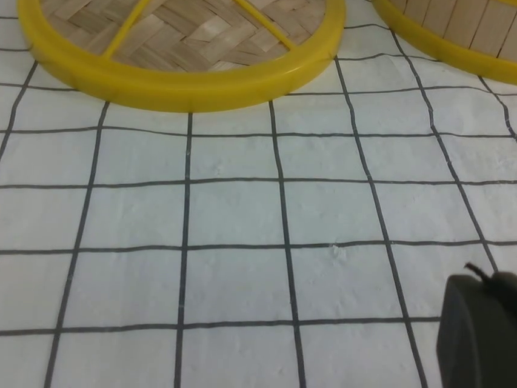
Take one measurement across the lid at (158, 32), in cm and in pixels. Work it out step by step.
Actual span ≈ 19.9 cm
Edges: (23, 32), (342, 32)
Span in pixels = 342 − 23 = 319 px
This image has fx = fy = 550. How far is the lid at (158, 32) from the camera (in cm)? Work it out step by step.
Depth = focal length × actual span ÷ span in pixels = 550 × 19.9 ÷ 319 = 34.3 cm
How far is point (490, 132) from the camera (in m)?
0.33
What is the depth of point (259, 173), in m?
0.28
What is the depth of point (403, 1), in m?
0.38
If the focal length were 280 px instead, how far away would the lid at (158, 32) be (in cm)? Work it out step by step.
Depth = focal length × actual span ÷ span in pixels = 280 × 19.9 ÷ 319 = 17.5 cm
